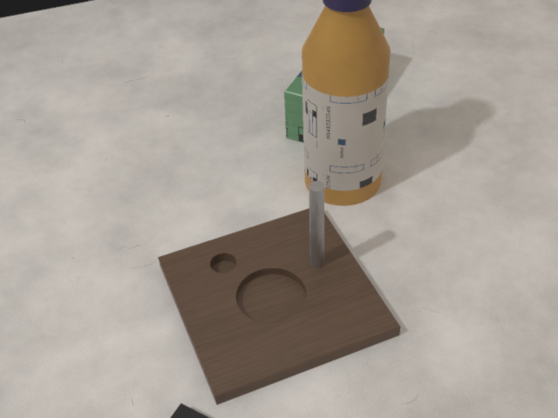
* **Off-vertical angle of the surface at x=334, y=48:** 26°
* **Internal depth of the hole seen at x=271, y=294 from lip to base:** 0.6 cm
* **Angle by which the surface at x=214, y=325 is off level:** 0°
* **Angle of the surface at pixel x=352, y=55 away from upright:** 26°
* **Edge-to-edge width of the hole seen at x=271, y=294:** 4.4 cm
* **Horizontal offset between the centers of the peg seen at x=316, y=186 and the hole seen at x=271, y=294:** 3.9 cm
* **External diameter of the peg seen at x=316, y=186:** 0.9 cm
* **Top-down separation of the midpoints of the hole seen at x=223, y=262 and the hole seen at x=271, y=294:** 4.2 cm
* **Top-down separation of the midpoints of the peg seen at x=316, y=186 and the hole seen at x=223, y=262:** 6.2 cm
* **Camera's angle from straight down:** 46°
